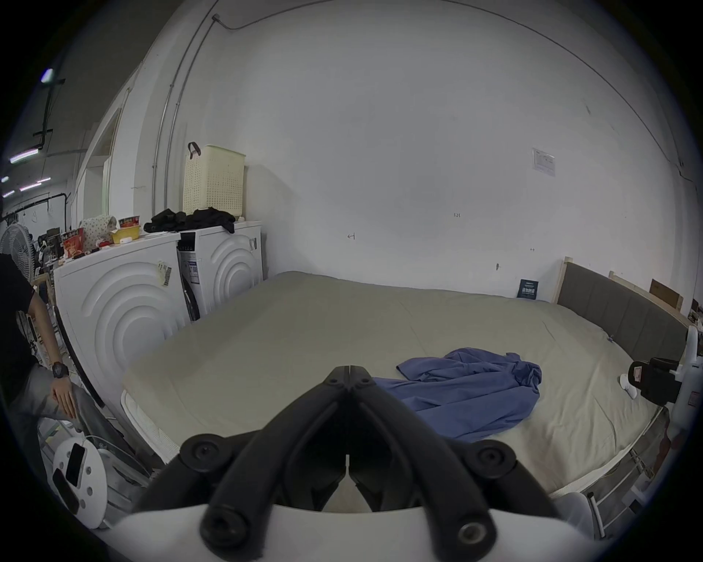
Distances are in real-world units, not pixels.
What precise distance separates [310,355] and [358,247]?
85.8cm

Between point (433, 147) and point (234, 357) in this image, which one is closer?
point (234, 357)

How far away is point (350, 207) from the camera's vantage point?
1228 millimetres

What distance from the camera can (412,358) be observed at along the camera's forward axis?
0.570m

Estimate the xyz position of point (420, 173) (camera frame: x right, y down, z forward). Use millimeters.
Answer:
(410, -647, 1085)

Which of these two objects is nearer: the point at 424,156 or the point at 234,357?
the point at 234,357

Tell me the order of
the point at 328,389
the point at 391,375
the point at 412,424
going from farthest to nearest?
the point at 391,375
the point at 328,389
the point at 412,424

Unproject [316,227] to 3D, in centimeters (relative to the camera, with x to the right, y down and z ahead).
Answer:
(-23.2, -35.2, 130.8)

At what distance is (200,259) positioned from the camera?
2.538ft

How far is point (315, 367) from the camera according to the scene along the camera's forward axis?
0.521 meters

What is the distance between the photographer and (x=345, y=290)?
1.082 meters

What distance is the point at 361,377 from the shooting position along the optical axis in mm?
95

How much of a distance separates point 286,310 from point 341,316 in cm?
23.1

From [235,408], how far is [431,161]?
141.7cm

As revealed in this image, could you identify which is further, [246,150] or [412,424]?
[246,150]

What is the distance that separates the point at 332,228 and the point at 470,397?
1.159m

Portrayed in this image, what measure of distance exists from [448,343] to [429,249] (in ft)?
2.326

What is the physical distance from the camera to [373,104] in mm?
994

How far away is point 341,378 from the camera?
95mm

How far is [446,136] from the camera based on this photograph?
97.7cm

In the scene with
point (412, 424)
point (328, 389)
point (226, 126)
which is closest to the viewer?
point (412, 424)

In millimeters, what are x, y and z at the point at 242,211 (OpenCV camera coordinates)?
(-828, -533, 1379)

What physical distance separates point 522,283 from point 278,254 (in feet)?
5.695
